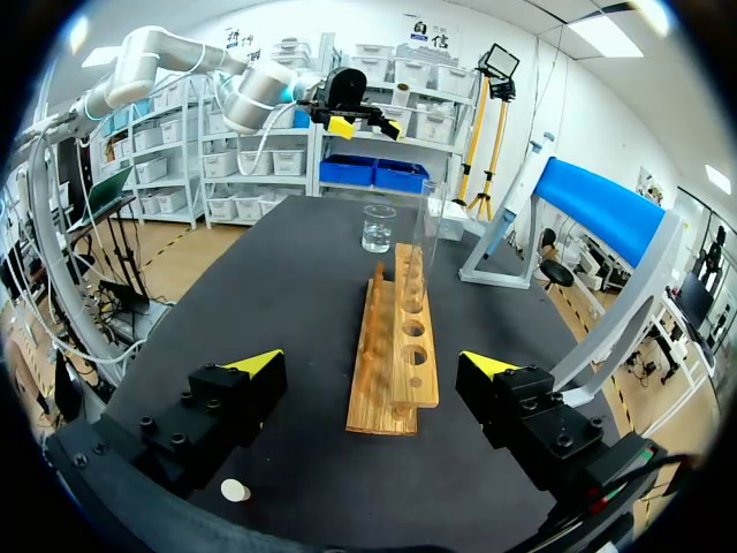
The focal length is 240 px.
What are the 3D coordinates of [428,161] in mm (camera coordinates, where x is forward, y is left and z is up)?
(2182, -546, 1057)

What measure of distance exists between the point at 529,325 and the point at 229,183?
9.117 feet

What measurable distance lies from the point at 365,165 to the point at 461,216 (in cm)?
170.7

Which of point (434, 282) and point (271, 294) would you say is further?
point (434, 282)

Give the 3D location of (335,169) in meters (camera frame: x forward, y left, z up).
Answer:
(1.749, 0.290, 0.767)

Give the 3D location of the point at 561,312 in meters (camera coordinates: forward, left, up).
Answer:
(1.614, -1.624, -0.373)

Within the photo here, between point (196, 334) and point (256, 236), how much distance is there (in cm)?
29.2

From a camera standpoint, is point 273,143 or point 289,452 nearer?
point 289,452

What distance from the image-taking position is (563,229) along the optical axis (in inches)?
86.93

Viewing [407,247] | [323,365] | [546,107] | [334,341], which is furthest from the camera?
[546,107]

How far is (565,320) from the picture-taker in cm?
153.0

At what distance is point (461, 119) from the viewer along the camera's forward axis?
5.650 feet

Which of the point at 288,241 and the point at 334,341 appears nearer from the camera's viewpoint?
the point at 334,341

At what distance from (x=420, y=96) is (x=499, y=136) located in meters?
0.721

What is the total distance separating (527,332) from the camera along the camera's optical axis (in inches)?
13.17

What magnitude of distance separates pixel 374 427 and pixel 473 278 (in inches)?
13.33

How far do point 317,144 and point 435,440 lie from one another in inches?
75.98

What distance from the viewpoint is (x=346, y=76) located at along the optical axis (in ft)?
1.035

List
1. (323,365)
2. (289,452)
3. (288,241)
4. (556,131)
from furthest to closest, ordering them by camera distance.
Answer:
(556,131), (288,241), (323,365), (289,452)

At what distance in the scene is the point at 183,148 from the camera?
159.0 cm

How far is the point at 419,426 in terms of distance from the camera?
0.208m

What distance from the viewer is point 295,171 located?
6.117 ft

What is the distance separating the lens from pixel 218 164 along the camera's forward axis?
5.701 ft
